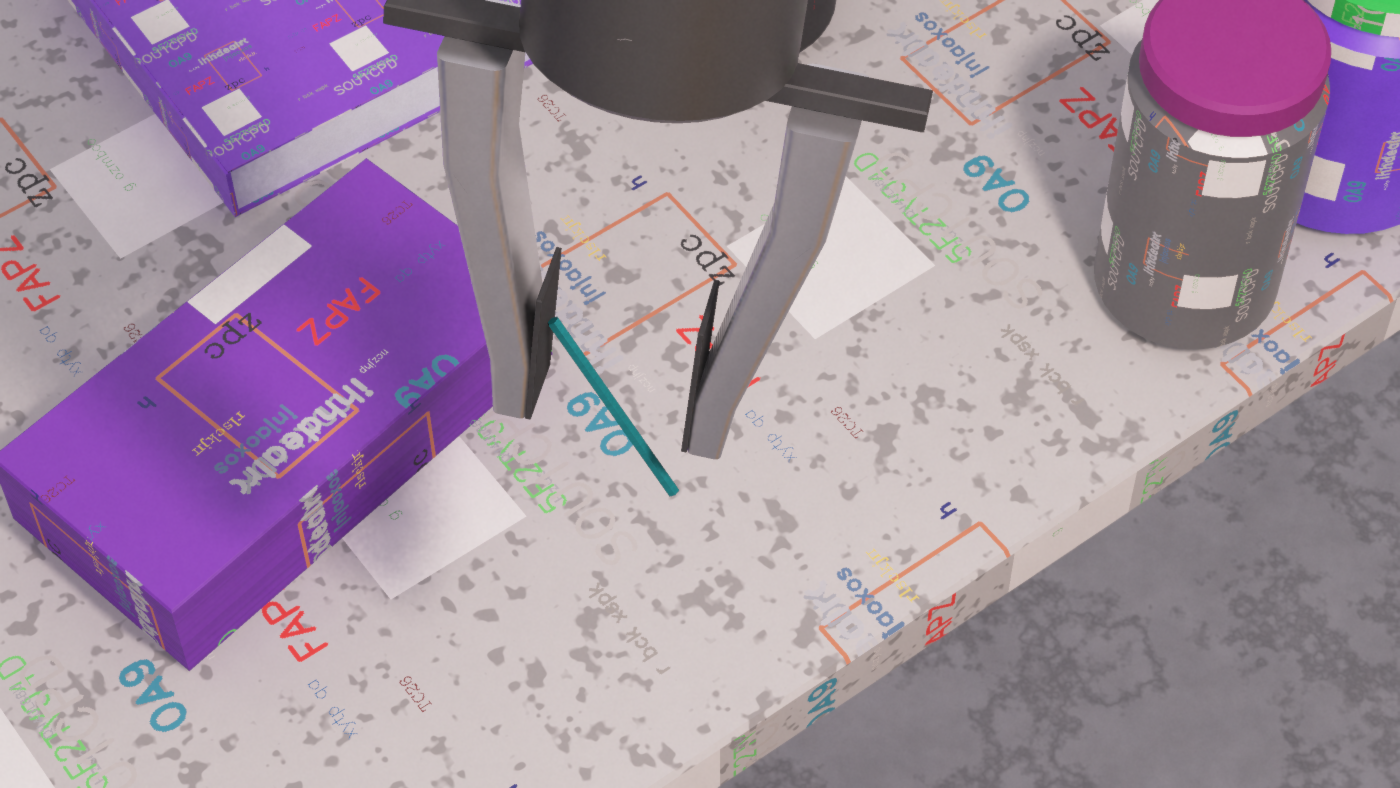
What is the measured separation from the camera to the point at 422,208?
3.317 feet

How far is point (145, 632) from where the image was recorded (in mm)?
955

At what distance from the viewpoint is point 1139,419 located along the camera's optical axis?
3.298 ft

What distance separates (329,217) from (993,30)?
27.6 cm

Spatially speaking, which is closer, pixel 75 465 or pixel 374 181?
pixel 75 465

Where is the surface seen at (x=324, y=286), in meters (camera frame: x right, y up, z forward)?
(-0.130, 0.037, 0.991)

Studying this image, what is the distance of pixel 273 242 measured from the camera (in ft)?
3.289

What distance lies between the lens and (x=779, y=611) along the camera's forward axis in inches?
37.83

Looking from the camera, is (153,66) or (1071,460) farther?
(153,66)

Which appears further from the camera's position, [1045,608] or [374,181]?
[1045,608]

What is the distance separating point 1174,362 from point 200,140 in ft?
1.188

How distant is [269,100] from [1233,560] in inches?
42.07

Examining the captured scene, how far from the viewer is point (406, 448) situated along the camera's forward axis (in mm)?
976

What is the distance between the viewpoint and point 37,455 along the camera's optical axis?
3.122 feet

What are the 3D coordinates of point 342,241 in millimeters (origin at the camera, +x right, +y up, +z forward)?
(-125, 53, 1003)

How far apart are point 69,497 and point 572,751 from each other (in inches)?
7.30

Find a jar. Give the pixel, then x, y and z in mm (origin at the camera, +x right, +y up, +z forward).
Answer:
(1211,167), at (167, 74, 934)

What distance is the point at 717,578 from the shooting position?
968 mm
